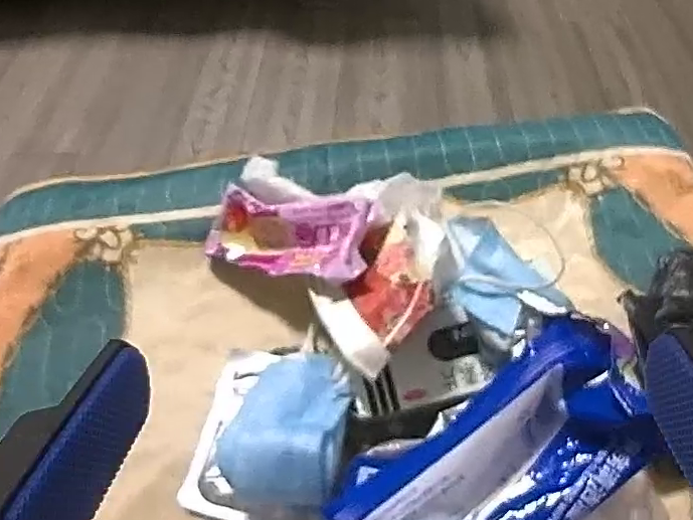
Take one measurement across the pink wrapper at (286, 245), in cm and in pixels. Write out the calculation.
Physical size ~ 4.1 cm
Opposite edges: (283, 274), (292, 201)
Size in the image = sqrt((292 - 283)**2 + (274 - 201)**2) = 74 px
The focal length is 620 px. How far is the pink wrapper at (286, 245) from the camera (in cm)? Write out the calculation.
Distance = focal length * physical size / size in the image = 620 * 4.1 / 74 = 34.4 cm
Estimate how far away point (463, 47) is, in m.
0.908
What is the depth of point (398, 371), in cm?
30.0
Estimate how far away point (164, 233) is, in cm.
36.8
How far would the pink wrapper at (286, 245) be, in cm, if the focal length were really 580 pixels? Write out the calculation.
Distance = focal length * physical size / size in the image = 580 * 4.1 / 74 = 32.1 cm
